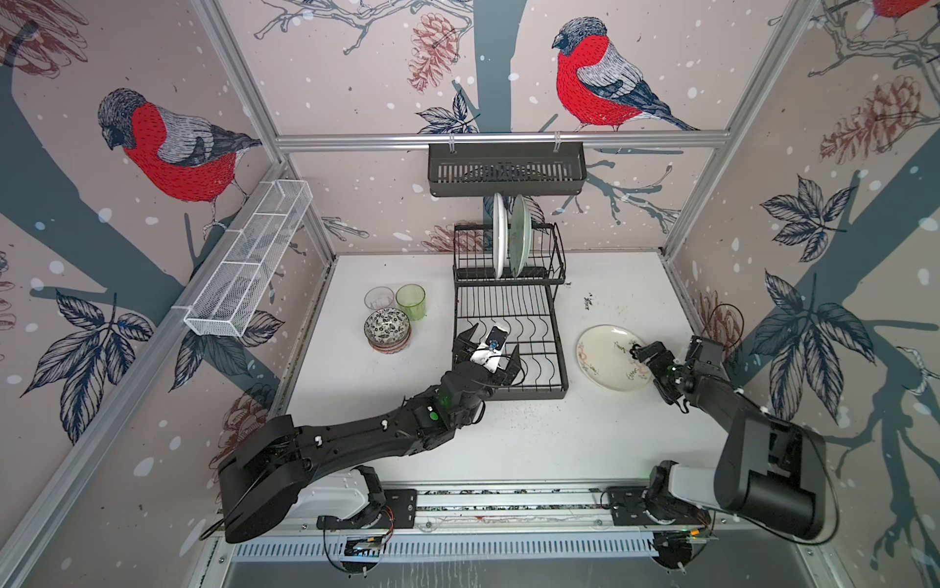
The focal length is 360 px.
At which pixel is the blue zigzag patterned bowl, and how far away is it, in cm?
(399, 350), 94.5 cm
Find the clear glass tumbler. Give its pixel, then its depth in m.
(379, 297), 1.066 m
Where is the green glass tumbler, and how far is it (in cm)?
(411, 297), 101.9 cm
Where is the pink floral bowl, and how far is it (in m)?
(383, 326), 0.987 m
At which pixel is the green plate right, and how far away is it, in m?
(520, 235), 0.774 m
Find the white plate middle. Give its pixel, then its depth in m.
(500, 219), 0.757 m
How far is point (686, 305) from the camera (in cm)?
115.4
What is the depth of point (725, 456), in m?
0.475
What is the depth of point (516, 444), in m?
0.840
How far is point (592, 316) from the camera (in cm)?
107.0
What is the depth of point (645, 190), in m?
1.101
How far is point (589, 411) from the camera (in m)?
0.886
